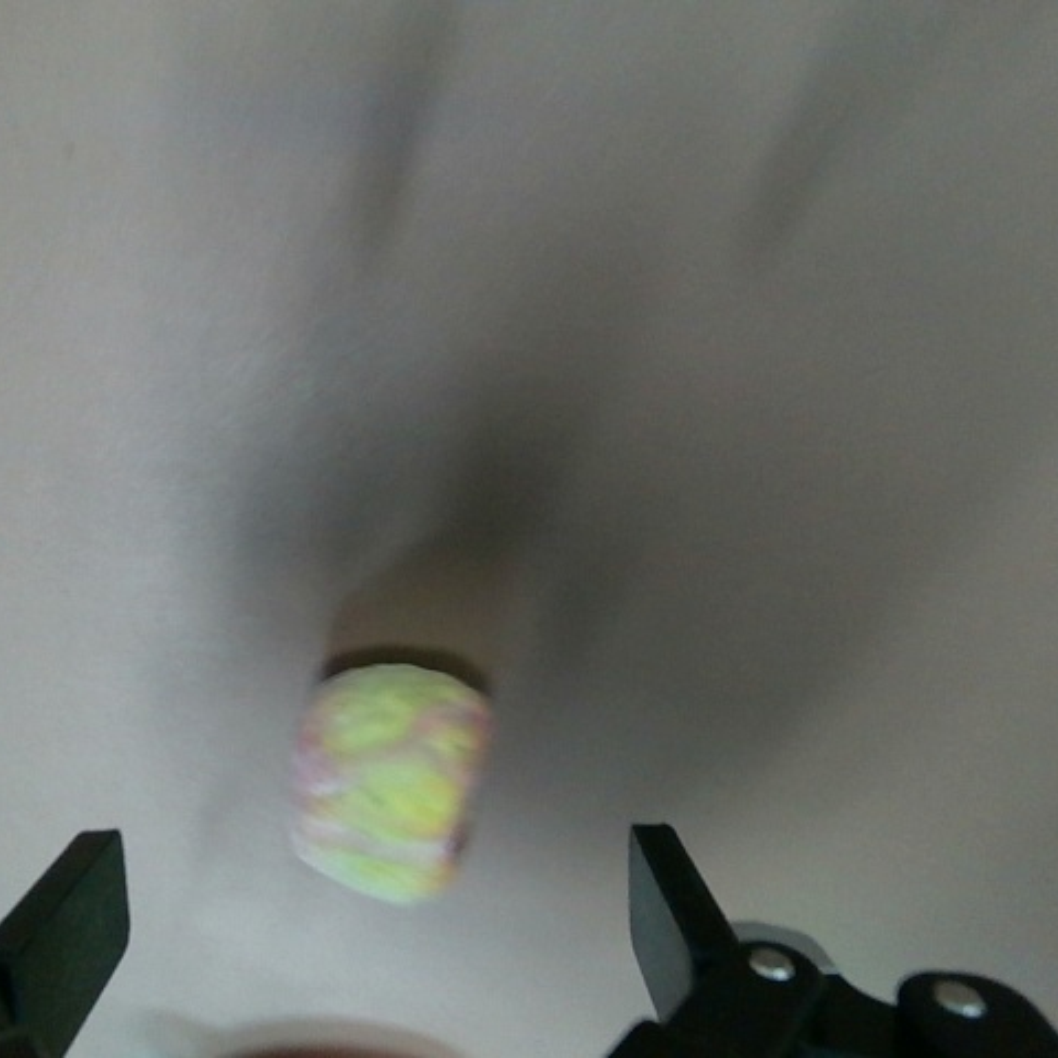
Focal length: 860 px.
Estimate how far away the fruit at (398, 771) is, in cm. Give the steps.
Actual span ≈ 5.8 cm
Endpoints: (298, 748), (474, 790)
Span in pixels = sqrt((474 - 298)^2 + (790 - 748)^2) = 181 px
Depth = focal length * actual span / span in pixels = 860 * 5.8 / 181 = 27.6 cm
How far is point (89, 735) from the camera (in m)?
0.312
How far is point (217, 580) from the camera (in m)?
0.268
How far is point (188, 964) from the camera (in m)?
0.404
